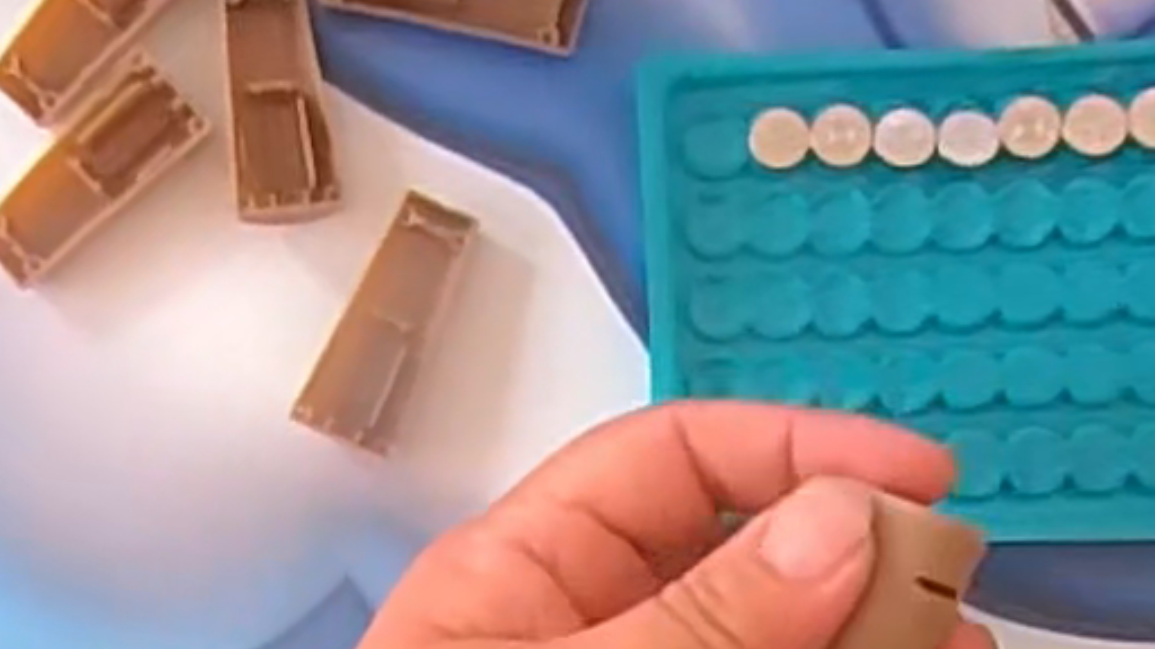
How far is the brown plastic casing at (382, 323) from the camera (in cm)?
30.4
